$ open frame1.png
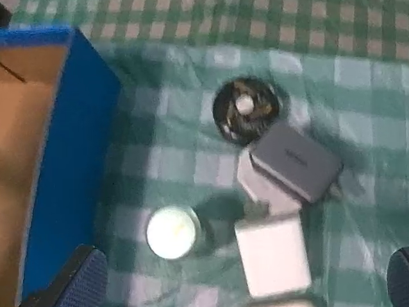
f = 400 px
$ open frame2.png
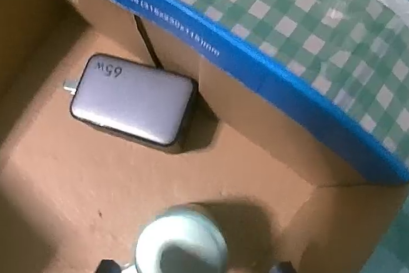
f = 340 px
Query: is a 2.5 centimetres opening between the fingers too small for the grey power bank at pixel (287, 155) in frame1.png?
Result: Yes.
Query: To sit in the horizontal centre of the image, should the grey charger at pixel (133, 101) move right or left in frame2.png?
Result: Right.
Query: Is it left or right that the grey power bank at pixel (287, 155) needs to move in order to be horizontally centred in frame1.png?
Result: Left.
